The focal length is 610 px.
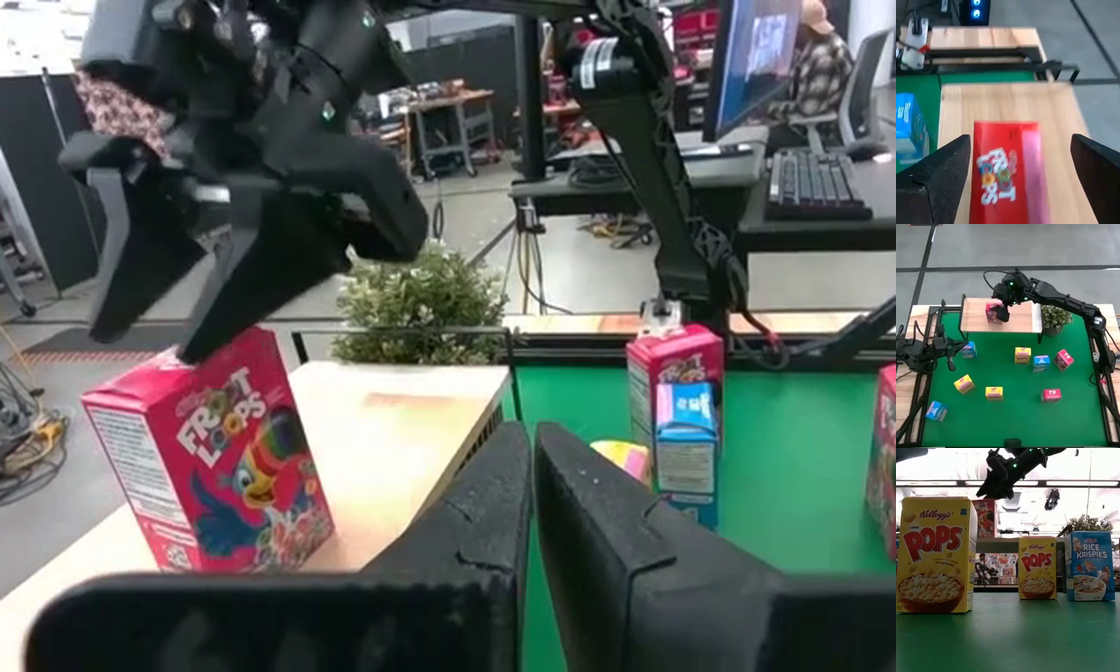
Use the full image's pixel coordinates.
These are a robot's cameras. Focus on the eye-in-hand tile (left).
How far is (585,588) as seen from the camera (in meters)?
0.072

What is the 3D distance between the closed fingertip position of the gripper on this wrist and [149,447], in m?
0.200

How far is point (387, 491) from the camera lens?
355 mm

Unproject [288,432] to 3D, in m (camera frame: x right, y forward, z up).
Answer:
(-0.079, 0.303, -0.048)

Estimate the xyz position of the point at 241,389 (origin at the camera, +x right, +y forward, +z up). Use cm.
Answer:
(-9.4, 28.0, -2.4)

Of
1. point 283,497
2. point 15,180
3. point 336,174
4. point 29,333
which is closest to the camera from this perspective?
point 336,174

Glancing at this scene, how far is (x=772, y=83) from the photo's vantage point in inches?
46.22

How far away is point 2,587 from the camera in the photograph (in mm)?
1880

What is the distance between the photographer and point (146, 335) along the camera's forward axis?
3802mm

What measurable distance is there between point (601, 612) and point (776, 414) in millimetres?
628

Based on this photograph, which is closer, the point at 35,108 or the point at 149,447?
the point at 149,447

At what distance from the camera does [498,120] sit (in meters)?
5.717

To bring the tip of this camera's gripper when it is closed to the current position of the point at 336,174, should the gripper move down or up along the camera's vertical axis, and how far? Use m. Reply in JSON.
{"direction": "up", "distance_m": 0.083}

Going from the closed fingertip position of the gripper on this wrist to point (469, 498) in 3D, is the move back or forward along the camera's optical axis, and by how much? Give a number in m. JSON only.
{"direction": "back", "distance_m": 0.035}

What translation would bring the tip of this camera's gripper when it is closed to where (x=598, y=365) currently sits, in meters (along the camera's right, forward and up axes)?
(0.177, 0.657, -0.017)

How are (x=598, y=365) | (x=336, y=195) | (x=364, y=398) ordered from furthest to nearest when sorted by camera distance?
1. (x=598, y=365)
2. (x=364, y=398)
3. (x=336, y=195)

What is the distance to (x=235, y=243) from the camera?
24.5 cm

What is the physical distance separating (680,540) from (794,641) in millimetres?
29

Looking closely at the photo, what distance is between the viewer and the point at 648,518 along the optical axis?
0.068 m

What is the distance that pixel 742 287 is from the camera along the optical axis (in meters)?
0.680

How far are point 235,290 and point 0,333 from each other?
491.6 cm

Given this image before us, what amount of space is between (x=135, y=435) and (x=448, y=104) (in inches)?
224.36

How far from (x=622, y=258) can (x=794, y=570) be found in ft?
11.365

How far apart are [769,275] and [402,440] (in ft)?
10.265

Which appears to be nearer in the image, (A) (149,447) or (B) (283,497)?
(A) (149,447)

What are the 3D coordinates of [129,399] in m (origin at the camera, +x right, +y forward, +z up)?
(-0.128, 0.249, -0.026)
